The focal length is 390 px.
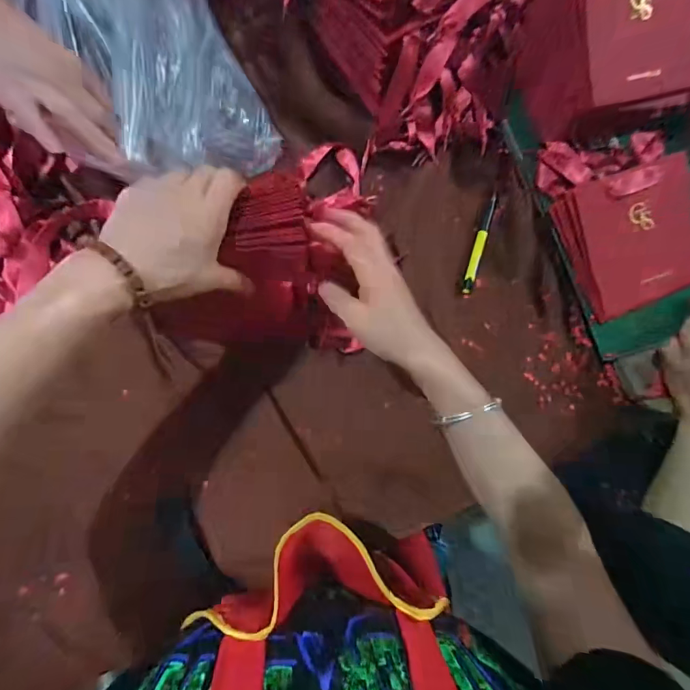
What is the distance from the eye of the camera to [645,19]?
1.304 ft

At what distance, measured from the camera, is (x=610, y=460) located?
428 millimetres

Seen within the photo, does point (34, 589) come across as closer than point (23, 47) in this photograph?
No

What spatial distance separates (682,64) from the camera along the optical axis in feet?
1.350

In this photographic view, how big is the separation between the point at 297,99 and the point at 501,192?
0.288m

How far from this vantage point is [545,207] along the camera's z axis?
0.437 metres

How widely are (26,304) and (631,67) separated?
0.590m

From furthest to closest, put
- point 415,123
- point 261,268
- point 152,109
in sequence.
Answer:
point 415,123 > point 152,109 > point 261,268

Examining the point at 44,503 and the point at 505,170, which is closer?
the point at 44,503

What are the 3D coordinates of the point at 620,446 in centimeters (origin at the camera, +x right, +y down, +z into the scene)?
(29.7, 10.9, 42.4)

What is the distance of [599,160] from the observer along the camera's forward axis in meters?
0.475

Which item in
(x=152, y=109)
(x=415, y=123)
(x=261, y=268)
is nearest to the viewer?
(x=261, y=268)

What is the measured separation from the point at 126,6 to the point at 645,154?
0.536 metres

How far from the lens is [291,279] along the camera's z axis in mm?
325

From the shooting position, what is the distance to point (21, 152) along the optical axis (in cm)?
40.9

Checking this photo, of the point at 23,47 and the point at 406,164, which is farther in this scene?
the point at 406,164

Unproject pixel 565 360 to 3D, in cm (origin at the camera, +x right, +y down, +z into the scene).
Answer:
(24.4, 1.7, 43.6)

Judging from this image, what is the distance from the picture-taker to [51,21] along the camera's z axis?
0.396 m

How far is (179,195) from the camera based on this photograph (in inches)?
11.46

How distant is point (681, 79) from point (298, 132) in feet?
1.424

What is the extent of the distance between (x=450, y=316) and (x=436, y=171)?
0.558 feet

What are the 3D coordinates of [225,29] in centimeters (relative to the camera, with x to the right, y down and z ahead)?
(-13.8, -36.6, 45.8)

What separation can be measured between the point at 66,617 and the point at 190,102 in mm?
497
